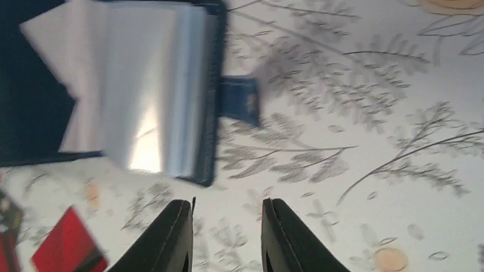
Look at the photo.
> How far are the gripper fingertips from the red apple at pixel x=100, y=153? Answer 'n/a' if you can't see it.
n/a
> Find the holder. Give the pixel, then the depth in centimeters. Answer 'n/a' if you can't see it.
x=87, y=86, 20.4 cm
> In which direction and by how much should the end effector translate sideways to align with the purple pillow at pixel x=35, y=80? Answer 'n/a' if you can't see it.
n/a
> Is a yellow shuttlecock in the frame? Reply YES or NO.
NO
